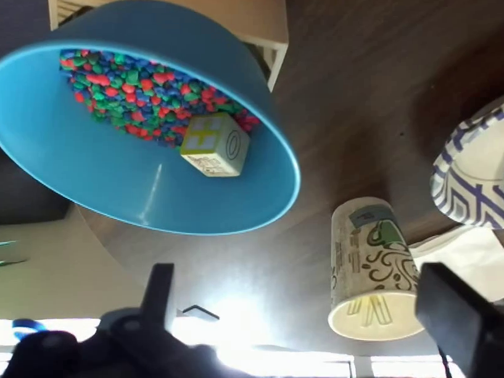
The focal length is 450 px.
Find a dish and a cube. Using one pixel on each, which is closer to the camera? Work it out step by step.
Dish: pixel (473, 186), depth ≈ 39.8 cm
Cube: pixel (213, 146), depth ≈ 27.2 cm
Comparison: 27.2 < 39.8
Answer: cube
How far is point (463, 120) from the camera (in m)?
0.36
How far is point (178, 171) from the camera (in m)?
0.33
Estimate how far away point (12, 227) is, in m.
1.35
